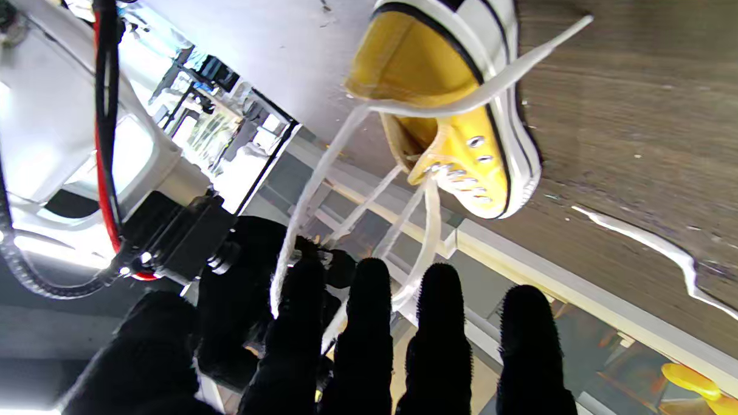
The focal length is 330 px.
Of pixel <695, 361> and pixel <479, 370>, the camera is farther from pixel <479, 370>.
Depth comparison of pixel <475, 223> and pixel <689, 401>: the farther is pixel <475, 223>.
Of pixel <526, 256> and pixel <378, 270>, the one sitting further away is pixel <526, 256>.
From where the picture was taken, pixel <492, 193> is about 25.5 cm away.
